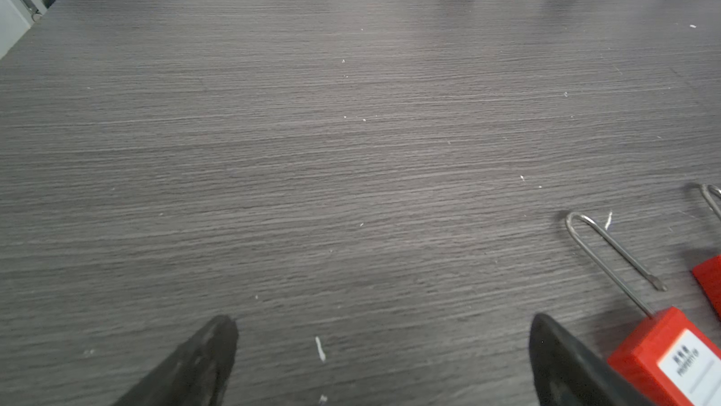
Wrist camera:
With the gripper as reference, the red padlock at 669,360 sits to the right.
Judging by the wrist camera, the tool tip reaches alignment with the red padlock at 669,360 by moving down.
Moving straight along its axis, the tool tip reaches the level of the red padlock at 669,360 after 1.8 cm.
